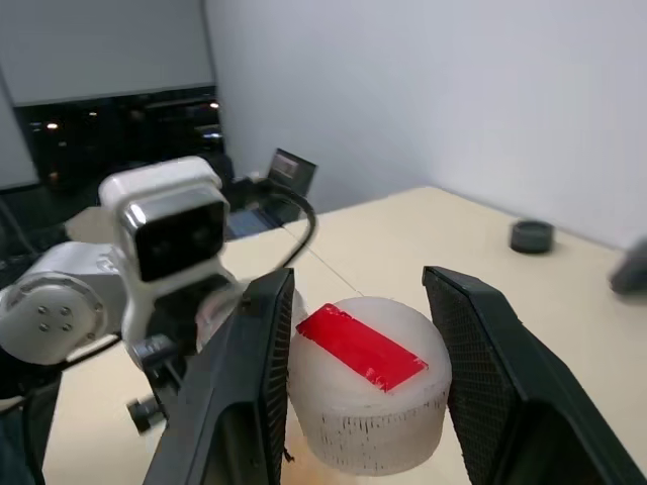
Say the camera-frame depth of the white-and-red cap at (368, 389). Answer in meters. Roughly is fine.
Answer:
It's about 0.08 m away.
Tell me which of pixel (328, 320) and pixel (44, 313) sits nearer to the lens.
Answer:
Pixel (328, 320) is closer.
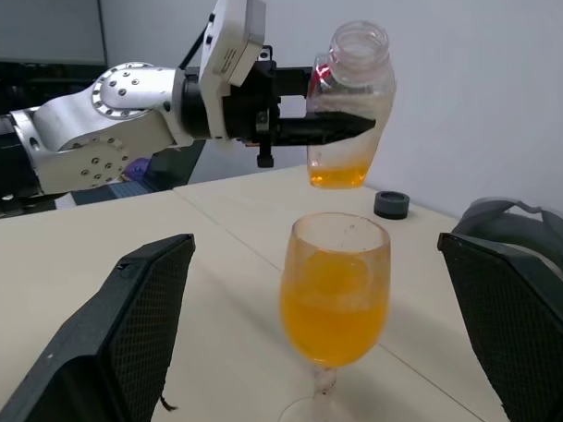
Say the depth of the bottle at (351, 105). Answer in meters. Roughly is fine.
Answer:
It's about 0.25 m away.
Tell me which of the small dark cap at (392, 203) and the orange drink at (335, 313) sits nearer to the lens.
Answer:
The orange drink is closer.
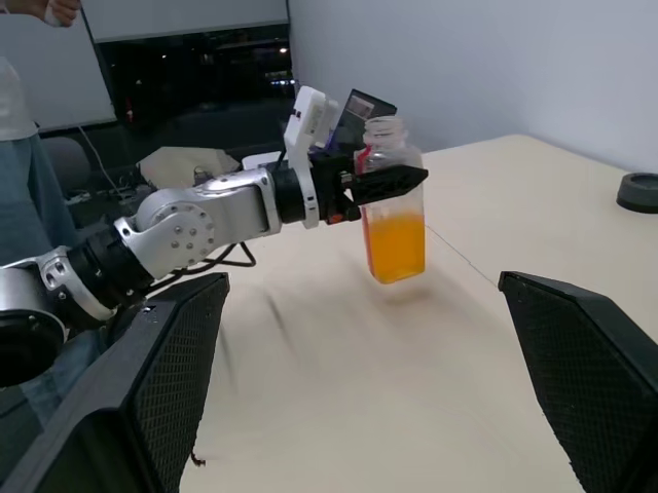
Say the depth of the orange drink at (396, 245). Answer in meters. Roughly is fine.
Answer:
It's about 0.40 m away.
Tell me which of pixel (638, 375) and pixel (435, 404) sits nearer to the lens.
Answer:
Pixel (638, 375) is closer.
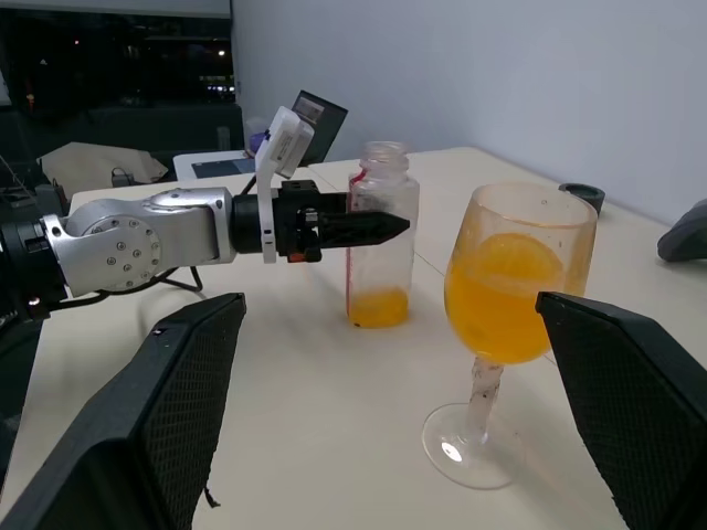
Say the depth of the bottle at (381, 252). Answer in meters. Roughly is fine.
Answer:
It's about 0.37 m away.
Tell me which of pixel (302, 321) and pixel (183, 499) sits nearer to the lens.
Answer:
Pixel (183, 499) is closer.
